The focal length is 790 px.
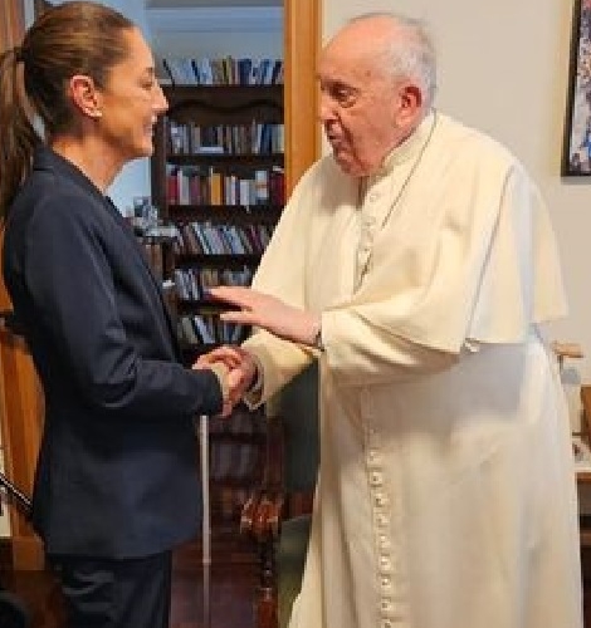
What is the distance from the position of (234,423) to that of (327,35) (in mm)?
2790

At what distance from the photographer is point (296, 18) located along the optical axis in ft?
7.58

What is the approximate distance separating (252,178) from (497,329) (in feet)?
15.4

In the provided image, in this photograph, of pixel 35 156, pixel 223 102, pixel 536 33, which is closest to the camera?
pixel 35 156

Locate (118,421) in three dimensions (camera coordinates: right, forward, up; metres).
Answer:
(-0.31, 1.38, -0.19)

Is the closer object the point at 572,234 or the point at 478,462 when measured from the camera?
the point at 478,462

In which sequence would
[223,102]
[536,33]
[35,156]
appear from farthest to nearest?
1. [223,102]
2. [536,33]
3. [35,156]

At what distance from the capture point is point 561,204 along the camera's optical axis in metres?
2.41

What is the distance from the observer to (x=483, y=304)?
138 centimetres

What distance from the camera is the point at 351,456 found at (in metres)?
1.57

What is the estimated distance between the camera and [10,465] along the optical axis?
2680mm

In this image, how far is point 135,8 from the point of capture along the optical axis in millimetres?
5662

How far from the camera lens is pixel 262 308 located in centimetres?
144

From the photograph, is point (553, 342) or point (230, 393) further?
point (553, 342)

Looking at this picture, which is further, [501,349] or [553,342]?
[553,342]

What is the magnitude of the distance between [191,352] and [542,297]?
4.45m

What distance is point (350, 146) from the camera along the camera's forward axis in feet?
4.92

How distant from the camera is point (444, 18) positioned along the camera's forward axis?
2.32m

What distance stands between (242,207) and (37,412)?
3.54 m

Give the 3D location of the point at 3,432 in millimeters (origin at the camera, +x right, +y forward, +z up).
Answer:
(-988, 2657, -402)

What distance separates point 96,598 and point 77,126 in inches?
33.3

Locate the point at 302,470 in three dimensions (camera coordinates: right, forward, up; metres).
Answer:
(0.02, 1.97, -0.39)

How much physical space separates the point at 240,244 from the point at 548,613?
4580 millimetres
